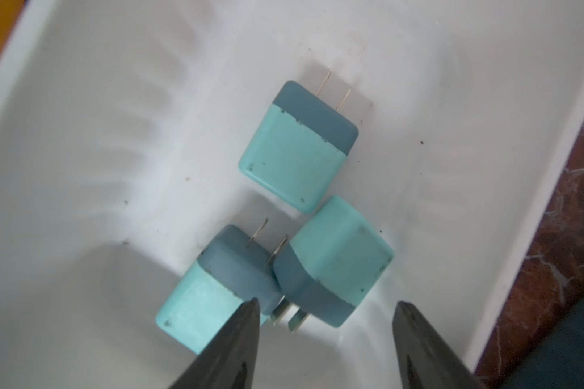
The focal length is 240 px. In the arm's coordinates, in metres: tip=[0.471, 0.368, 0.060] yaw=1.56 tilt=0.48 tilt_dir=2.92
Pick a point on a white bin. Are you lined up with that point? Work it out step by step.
White bin: at (530, 79)
Spot straight below the gripper: (322, 290)
Error right in the picture ~ 0.085 m
Error up in the picture ~ 0.089 m
Picture right, in the arm's axes = (cos(yaw), sin(yaw)) = (cos(1.56), sin(1.56)) = (0.011, 1.000)
Picture up, in the arm's axes = (-sin(yaw), cos(yaw)) = (-1.000, 0.011)
Move = error right * picture right + error up * picture up = 0.085 * (0.011, 1.000) + 0.089 * (-1.000, 0.011) = (-0.088, 0.086) m
New position = tip + move = (0.471, 0.368) + (-0.088, 0.086) = (0.383, 0.454) m
Length of the move = sqrt((-0.088)**2 + 0.086**2) = 0.123 m
Lined up (within 0.02 m)? 0.123 >= 0.02, so no
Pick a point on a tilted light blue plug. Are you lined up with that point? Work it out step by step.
Tilted light blue plug: at (337, 255)
Spot straight below the gripper: (322, 290)
Error right in the picture ~ 0.008 m
Error up in the picture ~ 0.015 m
Picture right, in the arm's axes = (cos(yaw), sin(yaw)) = (cos(1.56), sin(1.56)) = (0.011, 1.000)
Picture up, in the arm's axes = (-sin(yaw), cos(yaw)) = (-1.000, 0.011)
Move = error right * picture right + error up * picture up = 0.008 * (0.011, 1.000) + 0.015 * (-1.000, 0.011) = (-0.015, 0.008) m
New position = tip + move = (0.471, 0.368) + (-0.015, 0.008) = (0.456, 0.376) m
Length of the move = sqrt((-0.015)**2 + 0.008**2) = 0.017 m
Lined up (within 0.02 m)? 0.017 < 0.02, so yes
